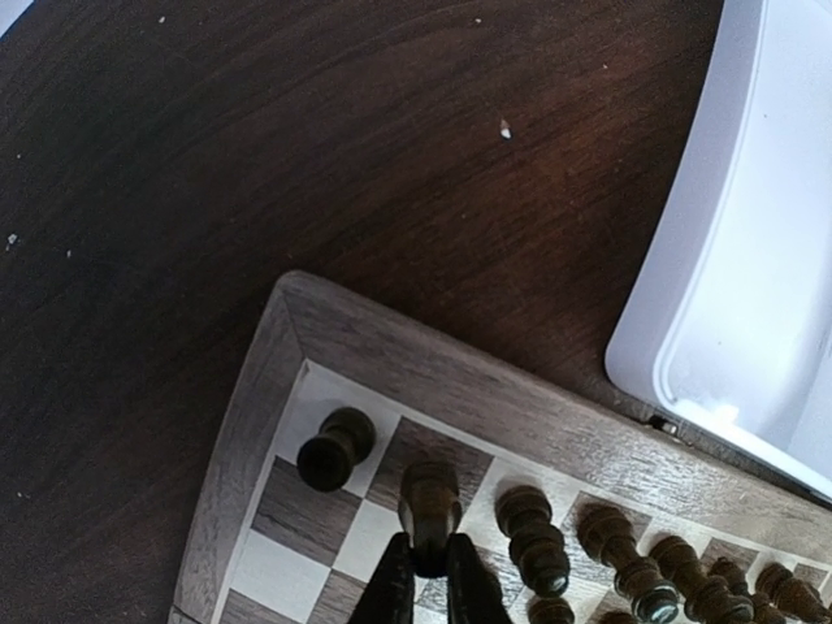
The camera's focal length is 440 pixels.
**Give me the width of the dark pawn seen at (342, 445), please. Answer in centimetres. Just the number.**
1.1

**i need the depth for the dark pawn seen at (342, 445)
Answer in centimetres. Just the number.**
9.8

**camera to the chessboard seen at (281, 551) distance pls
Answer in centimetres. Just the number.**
12.9

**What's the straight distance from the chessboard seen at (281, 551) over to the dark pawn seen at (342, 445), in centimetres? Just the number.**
6.4

